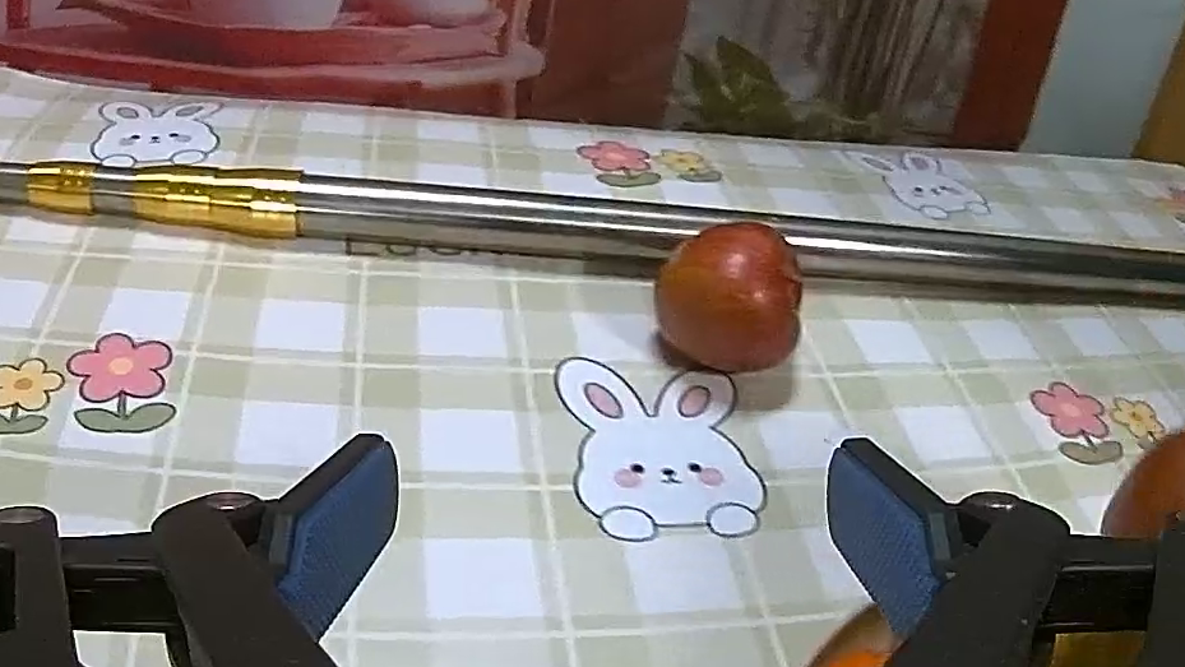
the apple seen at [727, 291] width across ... 2.3 inches.
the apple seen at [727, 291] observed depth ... 13.9 inches.
